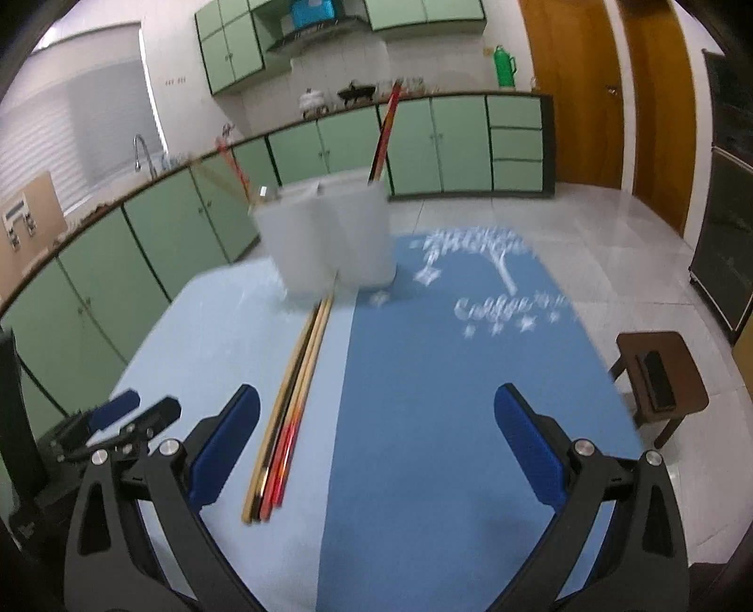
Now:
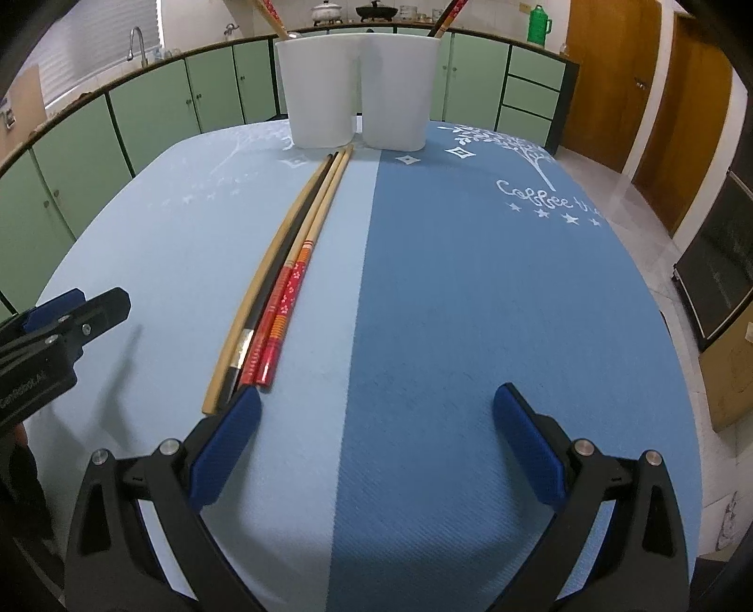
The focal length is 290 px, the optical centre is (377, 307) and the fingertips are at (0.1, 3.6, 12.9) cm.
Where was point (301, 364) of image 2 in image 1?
[298, 492]
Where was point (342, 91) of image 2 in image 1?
[313, 246]
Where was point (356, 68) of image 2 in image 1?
[319, 225]
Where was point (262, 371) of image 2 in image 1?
[276, 496]
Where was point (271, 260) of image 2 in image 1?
[275, 420]
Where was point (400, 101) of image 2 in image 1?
[361, 248]
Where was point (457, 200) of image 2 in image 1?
[416, 340]
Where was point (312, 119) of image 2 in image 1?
[296, 273]
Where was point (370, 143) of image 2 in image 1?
[348, 284]
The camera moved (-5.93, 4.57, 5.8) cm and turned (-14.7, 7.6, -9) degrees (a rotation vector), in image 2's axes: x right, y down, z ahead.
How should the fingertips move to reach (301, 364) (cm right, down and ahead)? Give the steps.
Same point in image 1: (298, 492)
Lens distortion: too large to triangulate
Depth by eye: about 12.2 cm
Right of the camera: about -3.4 cm
Down from the camera: about 2.5 cm
From the fingertips = (right, down, depth) - fingertips = (-3.4, 2.5, 12.2) - (0.1, 3.6, 12.9) = (-3.5, -1.1, -0.7) cm
Between the fingers? maybe
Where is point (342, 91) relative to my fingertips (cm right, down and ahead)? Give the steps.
Same point in image 1: (313, 246)
Lens distortion: too large to triangulate
Depth by eye: about 21.1 cm
Right of the camera: about -3.3 cm
Down from the camera: about -20.0 cm
From the fingertips = (right, down, depth) - fingertips = (-3.3, -20.0, 21.1) - (0.1, 3.6, 12.9) = (-3.4, -23.6, 8.2) cm
Between the fingers? no
